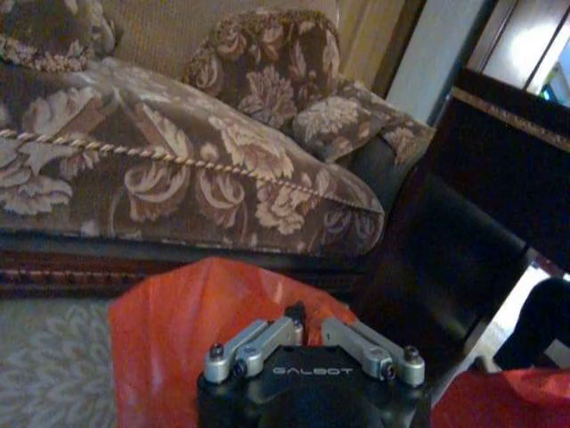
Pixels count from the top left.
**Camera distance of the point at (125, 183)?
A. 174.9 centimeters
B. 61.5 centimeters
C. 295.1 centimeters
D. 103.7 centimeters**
B

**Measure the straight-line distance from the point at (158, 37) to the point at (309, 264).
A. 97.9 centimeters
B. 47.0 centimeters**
A

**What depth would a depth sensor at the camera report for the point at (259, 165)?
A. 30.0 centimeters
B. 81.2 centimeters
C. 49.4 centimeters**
B

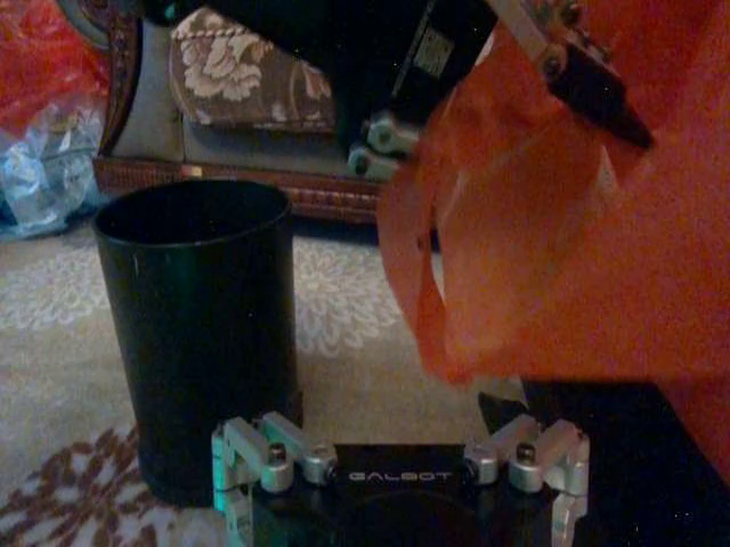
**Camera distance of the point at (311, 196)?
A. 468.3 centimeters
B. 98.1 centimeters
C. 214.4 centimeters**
B

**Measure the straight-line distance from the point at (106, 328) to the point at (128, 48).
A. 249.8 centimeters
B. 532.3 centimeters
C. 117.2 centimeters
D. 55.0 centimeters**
D

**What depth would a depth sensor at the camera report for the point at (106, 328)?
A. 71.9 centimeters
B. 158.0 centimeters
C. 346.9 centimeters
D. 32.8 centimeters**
A

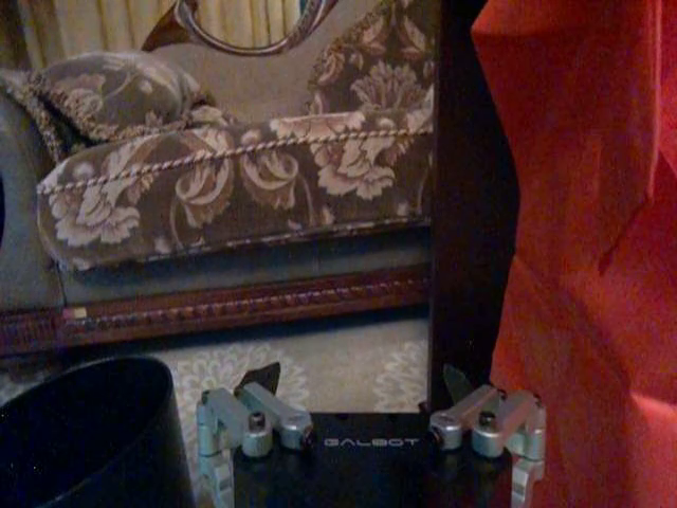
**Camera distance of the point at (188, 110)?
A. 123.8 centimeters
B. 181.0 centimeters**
A

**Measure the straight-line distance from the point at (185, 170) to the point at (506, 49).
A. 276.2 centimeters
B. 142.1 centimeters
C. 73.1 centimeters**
C

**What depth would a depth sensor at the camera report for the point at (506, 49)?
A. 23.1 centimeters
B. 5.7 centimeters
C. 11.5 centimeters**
A

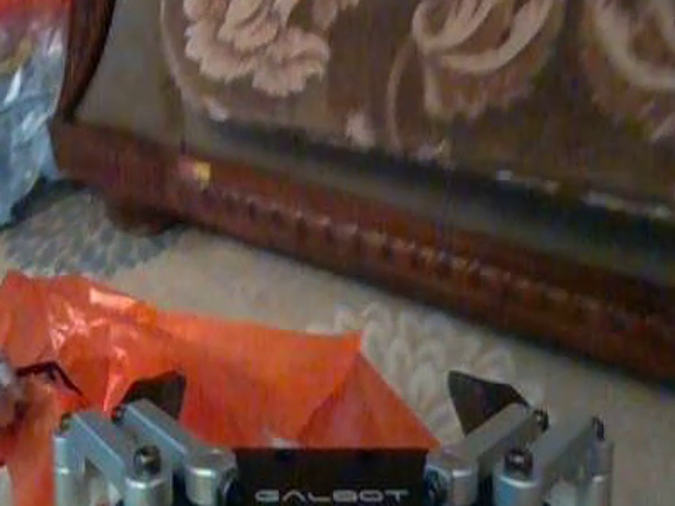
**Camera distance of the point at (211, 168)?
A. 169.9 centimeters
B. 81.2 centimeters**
B

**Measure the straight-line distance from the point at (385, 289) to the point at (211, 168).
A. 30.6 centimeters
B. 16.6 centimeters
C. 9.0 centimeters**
A

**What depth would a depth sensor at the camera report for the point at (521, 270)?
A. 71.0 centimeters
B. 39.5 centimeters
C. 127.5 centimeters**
A

